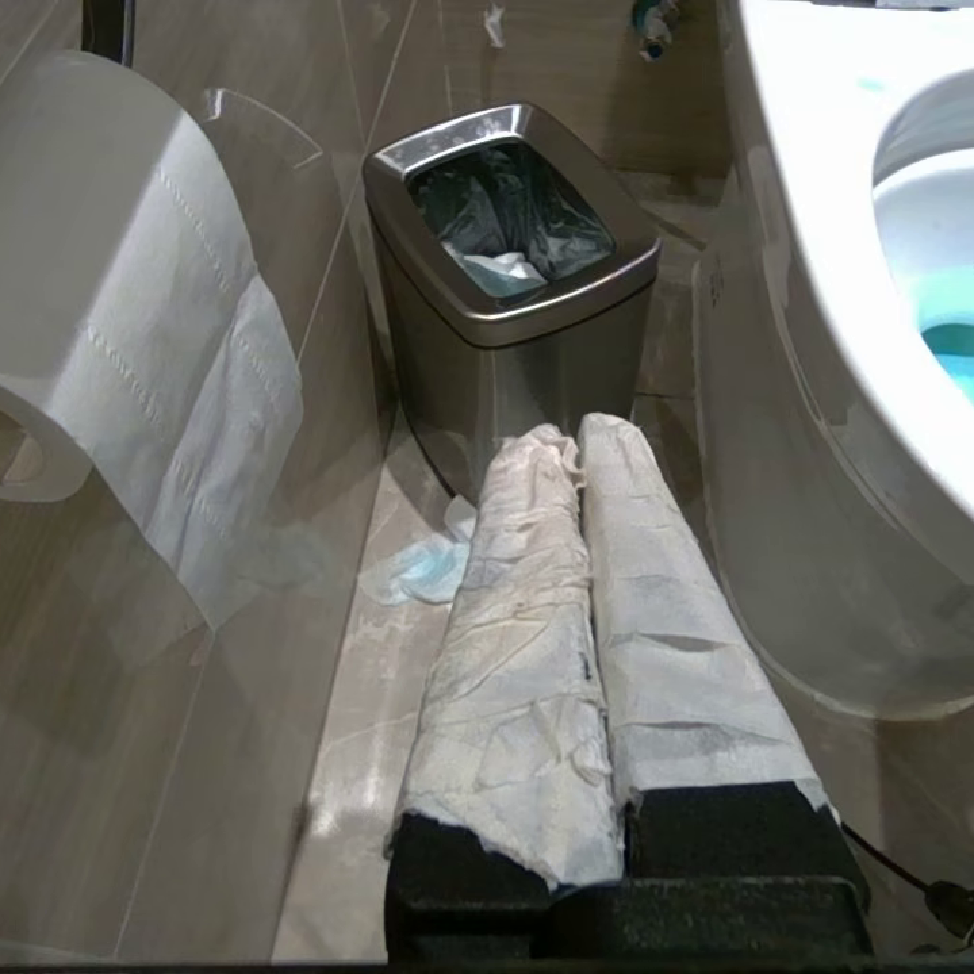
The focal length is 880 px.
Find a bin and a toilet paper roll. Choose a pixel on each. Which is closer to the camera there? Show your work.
Bin: pixel (518, 353), depth ≈ 65.2 cm
Toilet paper roll: pixel (61, 292), depth ≈ 20.5 cm
Compare the depths: 20.5 < 65.2
Closer to the camera: toilet paper roll
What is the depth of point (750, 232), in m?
0.569
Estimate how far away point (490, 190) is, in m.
0.788
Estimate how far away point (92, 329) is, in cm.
21.0
